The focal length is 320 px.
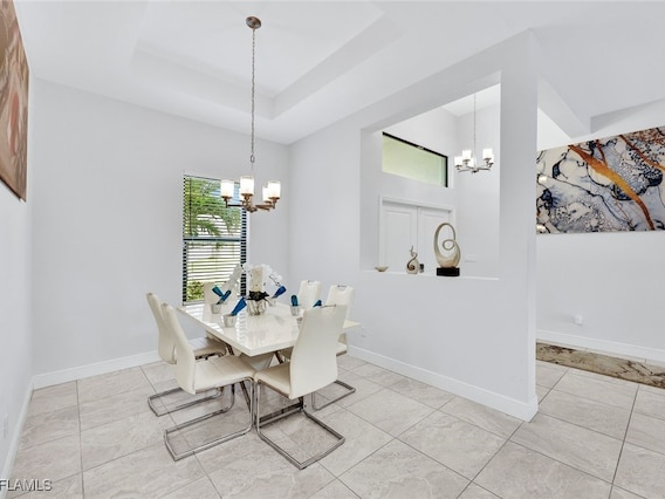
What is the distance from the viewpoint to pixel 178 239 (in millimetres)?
4096

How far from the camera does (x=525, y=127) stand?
8.24 feet

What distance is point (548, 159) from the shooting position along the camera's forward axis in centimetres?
454

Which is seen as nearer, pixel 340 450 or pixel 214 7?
pixel 340 450

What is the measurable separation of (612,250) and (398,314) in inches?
117

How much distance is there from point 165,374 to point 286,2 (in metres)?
3.71

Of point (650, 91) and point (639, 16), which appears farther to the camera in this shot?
point (650, 91)

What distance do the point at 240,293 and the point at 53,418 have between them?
2.33m

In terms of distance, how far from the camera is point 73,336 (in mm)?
3424

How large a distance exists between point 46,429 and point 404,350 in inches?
119

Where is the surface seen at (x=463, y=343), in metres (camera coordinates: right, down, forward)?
(1.20, 0.86, 2.91)

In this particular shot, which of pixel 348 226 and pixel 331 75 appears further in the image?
pixel 348 226

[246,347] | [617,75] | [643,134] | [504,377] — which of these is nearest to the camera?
[246,347]

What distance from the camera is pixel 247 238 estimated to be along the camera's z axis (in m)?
4.72

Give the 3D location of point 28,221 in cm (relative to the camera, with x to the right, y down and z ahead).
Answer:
(-272, -25, 303)

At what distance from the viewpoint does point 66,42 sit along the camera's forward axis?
2.73 meters

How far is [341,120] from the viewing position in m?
4.18

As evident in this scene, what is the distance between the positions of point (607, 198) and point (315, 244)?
3.86 m

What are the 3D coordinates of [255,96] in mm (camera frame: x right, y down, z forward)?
(-948, -1911, 4091)

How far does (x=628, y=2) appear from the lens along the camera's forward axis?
222 cm

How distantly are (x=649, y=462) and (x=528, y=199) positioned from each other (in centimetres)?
186

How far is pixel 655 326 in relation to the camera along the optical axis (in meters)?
3.67

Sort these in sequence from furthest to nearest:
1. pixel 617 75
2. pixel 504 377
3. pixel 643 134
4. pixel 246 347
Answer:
pixel 643 134 → pixel 617 75 → pixel 504 377 → pixel 246 347
